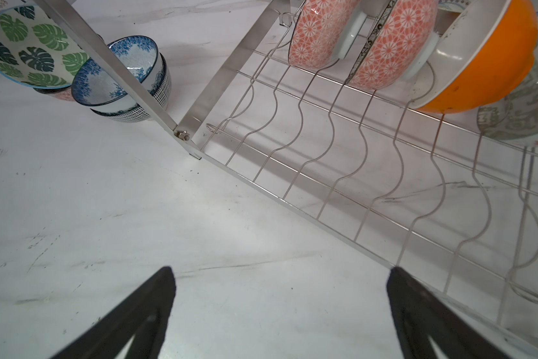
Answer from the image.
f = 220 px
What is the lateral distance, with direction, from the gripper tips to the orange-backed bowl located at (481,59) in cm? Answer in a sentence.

Measured sideways from the fingers, the position of the orange-backed bowl located at (481,59) is 15.5 cm right.

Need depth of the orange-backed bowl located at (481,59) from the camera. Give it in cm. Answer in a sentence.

The estimated depth of the orange-backed bowl located at (481,59) from the camera is 16.8 cm.

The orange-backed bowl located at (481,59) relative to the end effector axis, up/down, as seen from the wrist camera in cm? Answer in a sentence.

In the eye-in-hand camera, the up/down gap between the gripper's aim and the orange-backed bowl located at (481,59) is 7.6 cm up.

